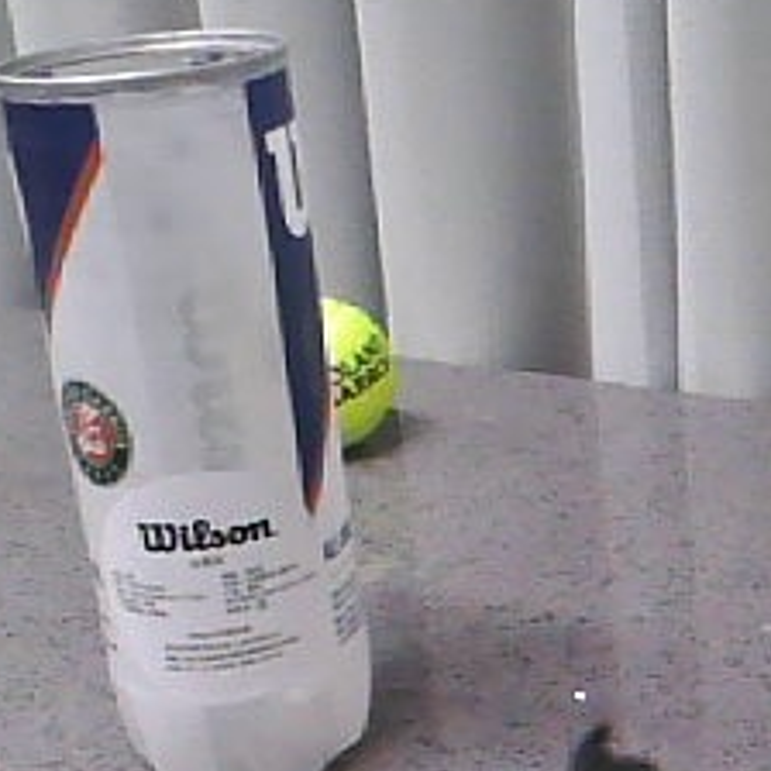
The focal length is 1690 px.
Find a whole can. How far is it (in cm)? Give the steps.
Pixel: (187, 421)
Edge pixels: (66, 440), (333, 388)
Span in the image = sqrt((333 - 66)^2 + (440 - 388)^2) = 272 px
Actual span: about 7.1 cm
Distance = focal length * actual span / span in the image = 1690 * 7.1 / 272 = 44.1 cm
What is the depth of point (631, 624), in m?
0.573
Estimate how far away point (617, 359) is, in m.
0.799
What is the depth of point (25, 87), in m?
0.401
